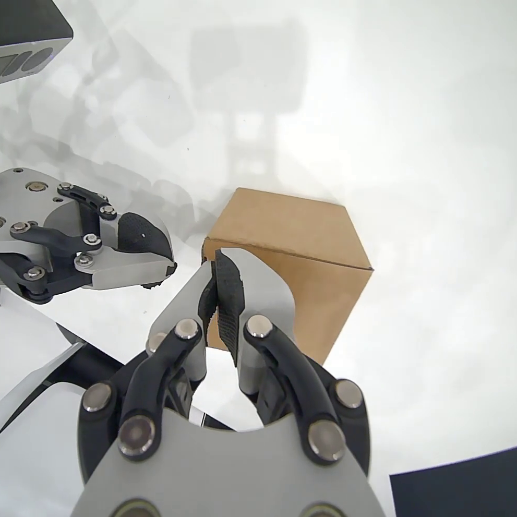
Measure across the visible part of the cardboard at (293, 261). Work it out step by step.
True span: about 8.6 cm
Opposite edges: (220, 214), (356, 301)
Span in pixels = sqrt((356 - 220)^2 + (301 - 214)^2) = 161 px
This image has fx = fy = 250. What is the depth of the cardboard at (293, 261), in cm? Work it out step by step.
Depth = focal length * true span / span in pixels = 250 * 8.6 / 161 = 13.4 cm
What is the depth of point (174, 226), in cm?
21.9
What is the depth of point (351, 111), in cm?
15.0
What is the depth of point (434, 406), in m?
0.287
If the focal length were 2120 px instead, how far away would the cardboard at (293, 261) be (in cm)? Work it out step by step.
Depth = focal length * true span / span in pixels = 2120 * 8.6 / 161 = 113.2 cm
